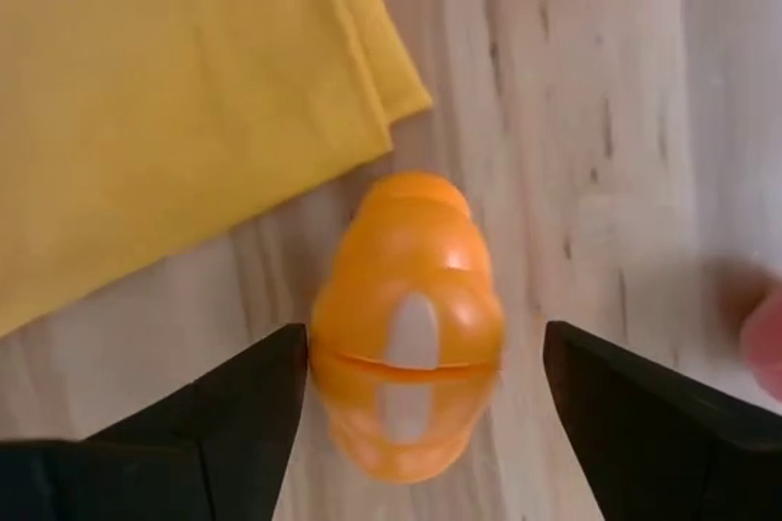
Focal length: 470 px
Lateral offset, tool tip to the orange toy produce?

Left: 0.6 centimeters.

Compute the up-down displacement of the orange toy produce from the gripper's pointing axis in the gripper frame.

Up: 1.4 centimeters.

